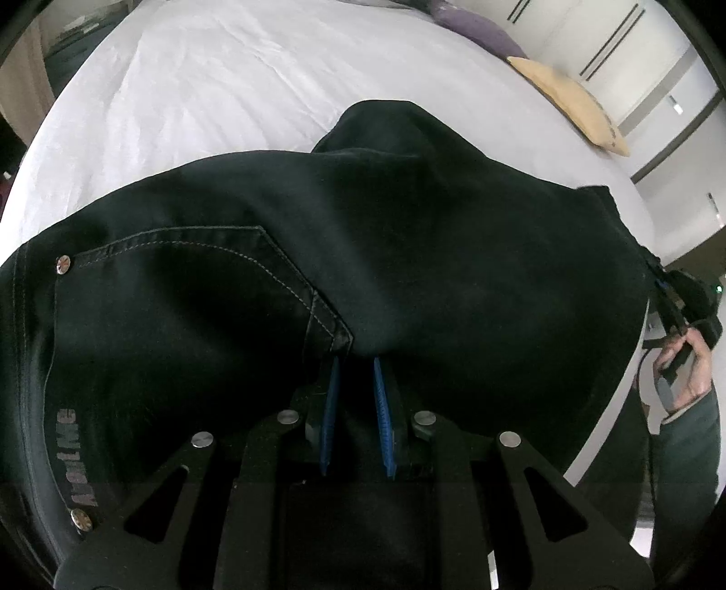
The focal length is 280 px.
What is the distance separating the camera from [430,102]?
0.313 m

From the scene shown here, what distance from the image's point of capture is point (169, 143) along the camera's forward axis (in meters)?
0.195

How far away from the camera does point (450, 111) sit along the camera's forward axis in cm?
31.6

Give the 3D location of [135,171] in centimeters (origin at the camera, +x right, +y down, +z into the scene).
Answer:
(-19.6, -11.2, 17.7)

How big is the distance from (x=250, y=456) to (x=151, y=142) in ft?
0.949

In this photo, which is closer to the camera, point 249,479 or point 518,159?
point 249,479

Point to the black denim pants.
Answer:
(409, 254)

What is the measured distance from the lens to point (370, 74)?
1.011ft

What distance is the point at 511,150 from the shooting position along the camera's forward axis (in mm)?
321

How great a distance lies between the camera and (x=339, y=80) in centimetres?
28.3

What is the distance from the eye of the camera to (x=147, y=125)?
200 mm

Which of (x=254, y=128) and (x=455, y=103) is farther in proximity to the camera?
(x=455, y=103)

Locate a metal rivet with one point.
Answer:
(64,264)

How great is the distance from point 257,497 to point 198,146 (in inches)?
10.33

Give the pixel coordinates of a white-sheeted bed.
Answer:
(218, 91)

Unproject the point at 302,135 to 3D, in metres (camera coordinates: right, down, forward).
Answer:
(-0.050, -0.148, 0.227)

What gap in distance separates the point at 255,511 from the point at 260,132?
272mm

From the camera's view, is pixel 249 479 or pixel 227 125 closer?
pixel 249 479

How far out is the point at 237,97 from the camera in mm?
237

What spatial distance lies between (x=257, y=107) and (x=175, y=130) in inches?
3.51
